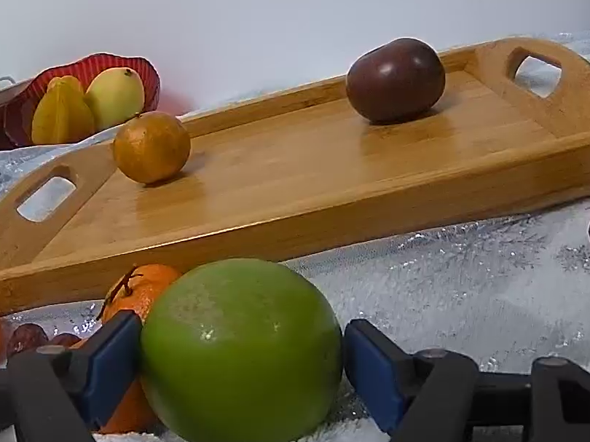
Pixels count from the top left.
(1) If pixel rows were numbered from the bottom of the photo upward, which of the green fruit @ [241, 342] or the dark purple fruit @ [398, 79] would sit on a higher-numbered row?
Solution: the dark purple fruit
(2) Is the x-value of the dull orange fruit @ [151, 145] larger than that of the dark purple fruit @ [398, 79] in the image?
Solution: no
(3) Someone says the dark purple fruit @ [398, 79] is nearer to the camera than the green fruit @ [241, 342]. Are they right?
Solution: no
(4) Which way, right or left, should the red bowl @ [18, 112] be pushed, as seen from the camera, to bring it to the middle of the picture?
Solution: right
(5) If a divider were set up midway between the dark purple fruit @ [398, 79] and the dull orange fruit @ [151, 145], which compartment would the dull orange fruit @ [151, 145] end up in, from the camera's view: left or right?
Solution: left
